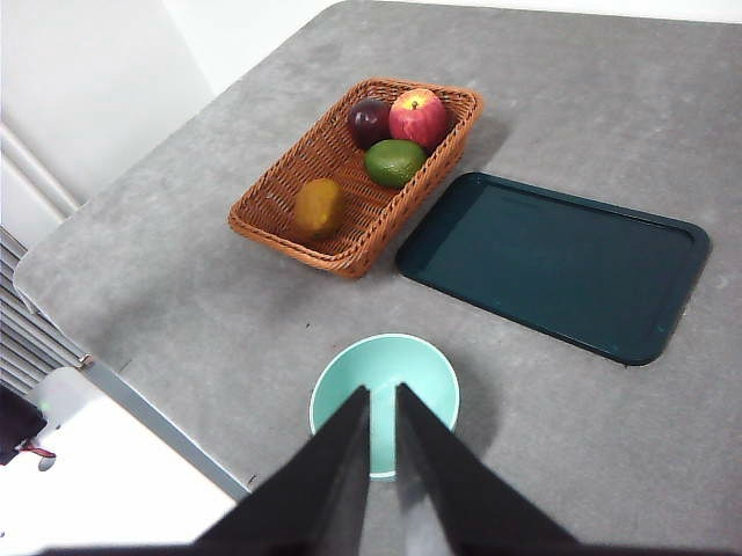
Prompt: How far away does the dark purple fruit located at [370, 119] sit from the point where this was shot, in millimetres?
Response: Approximately 629 millimetres.

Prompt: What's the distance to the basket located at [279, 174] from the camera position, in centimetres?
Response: I'd estimate 62.6 centimetres.

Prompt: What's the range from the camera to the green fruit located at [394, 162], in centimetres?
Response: Estimated at 58.4 centimetres.

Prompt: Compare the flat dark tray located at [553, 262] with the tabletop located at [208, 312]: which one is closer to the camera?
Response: The flat dark tray.

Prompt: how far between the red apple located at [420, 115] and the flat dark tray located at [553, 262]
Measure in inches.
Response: Estimated: 8.9 inches.

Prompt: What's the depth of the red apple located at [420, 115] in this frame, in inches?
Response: That's 23.4 inches.

